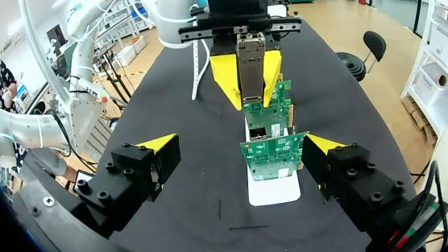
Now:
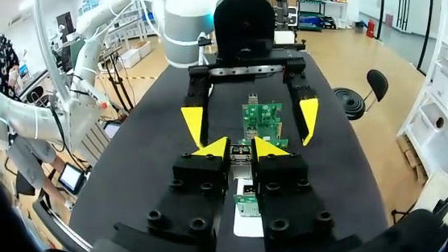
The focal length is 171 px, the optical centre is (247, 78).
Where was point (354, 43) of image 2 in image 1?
[347, 10]
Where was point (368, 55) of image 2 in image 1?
[363, 21]
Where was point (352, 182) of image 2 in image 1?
[366, 131]
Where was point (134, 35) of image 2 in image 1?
[126, 33]
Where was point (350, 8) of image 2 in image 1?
out of view
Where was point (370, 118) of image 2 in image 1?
[372, 80]
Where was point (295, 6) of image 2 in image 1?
out of view
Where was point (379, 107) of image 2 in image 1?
[380, 69]
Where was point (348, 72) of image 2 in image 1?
[344, 37]
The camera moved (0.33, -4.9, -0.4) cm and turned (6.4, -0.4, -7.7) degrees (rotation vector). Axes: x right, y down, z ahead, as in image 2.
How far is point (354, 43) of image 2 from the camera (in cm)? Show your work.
In image 1: (347, 10)
Lens distortion: too large to triangulate
Depth by eye ≈ 300.3 cm
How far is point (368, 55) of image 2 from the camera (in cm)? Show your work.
In image 1: (363, 21)
Lens distortion: too large to triangulate
Depth by eye ≈ 248.0 cm
